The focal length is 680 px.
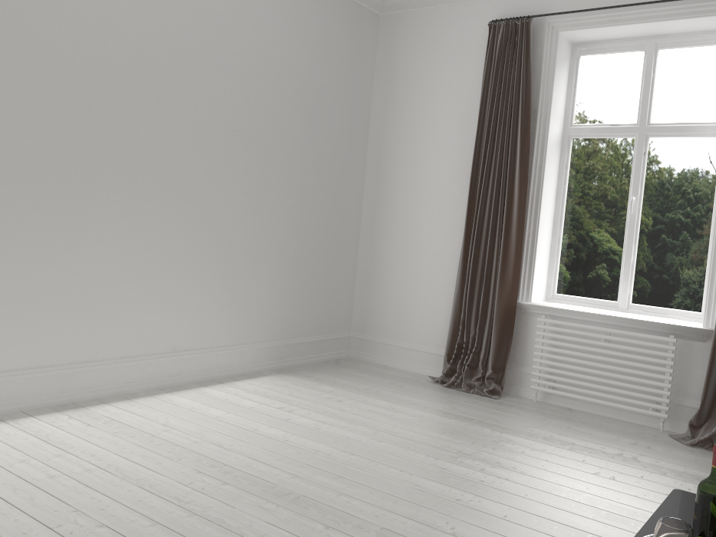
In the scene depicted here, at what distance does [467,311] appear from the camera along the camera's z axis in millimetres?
5035

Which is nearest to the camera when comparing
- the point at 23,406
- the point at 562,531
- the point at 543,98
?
the point at 562,531

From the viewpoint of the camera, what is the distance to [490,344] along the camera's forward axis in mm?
4956

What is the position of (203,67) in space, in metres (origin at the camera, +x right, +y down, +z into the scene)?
(-0.97, -1.26, 4.22)

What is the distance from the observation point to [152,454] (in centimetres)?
304

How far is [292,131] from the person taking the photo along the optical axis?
4.95 metres

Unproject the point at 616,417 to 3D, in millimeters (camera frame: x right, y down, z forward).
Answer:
(1703, 983, 4533)

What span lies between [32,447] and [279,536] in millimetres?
1322

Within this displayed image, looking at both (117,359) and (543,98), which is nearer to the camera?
(117,359)

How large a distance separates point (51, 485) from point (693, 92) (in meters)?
4.47

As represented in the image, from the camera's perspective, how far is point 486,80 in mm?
4998

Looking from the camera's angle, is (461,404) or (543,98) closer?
(461,404)

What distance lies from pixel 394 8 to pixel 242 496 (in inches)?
168

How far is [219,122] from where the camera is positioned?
4376 millimetres

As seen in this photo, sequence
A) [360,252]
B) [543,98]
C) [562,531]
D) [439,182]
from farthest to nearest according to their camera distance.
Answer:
[360,252]
[439,182]
[543,98]
[562,531]

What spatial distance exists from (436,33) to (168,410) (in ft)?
11.5

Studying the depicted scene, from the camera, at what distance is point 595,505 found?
9.68ft

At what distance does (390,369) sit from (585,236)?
1800 mm

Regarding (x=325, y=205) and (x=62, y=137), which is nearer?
(x=62, y=137)

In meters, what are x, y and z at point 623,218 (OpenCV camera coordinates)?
(1.89, -0.36, 4.88)

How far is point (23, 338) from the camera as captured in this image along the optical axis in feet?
11.4

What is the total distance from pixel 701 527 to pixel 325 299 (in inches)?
154

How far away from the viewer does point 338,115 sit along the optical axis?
5.36 m
